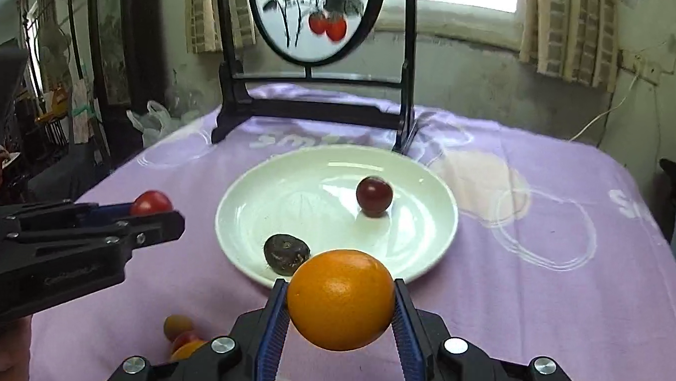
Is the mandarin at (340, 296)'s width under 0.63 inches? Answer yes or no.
no
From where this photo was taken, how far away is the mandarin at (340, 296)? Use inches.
4
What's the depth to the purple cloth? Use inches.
10
